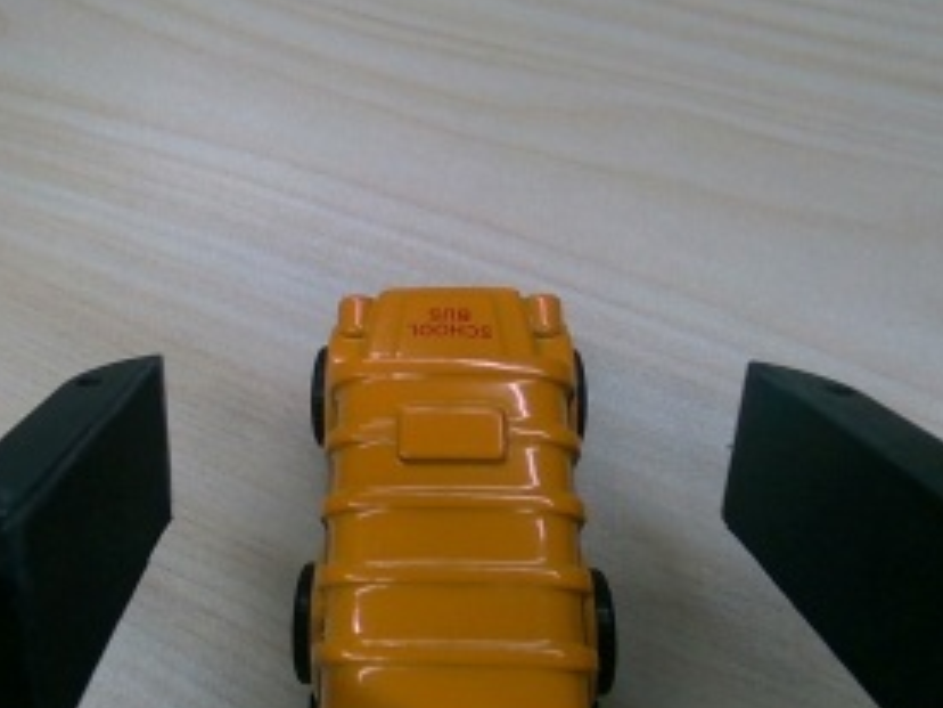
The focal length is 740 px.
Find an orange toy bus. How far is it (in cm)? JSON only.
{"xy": [452, 634], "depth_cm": 7.0}
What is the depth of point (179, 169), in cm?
14.8
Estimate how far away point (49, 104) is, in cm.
15.9
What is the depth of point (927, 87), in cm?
14.3
